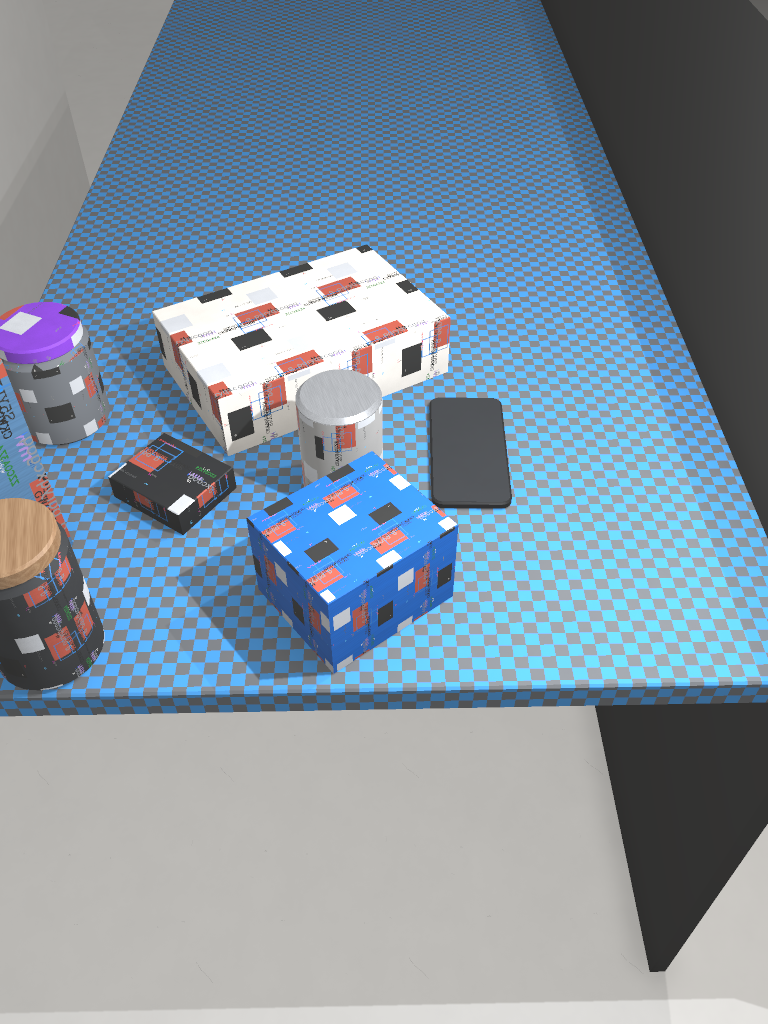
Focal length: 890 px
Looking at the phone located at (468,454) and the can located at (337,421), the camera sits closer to the can.
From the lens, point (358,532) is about sixty-seven centimetres away.
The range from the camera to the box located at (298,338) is eighty-eight centimetres.
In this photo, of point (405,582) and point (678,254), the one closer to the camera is point (405,582).
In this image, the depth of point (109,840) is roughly one hundred twenty-nine centimetres.
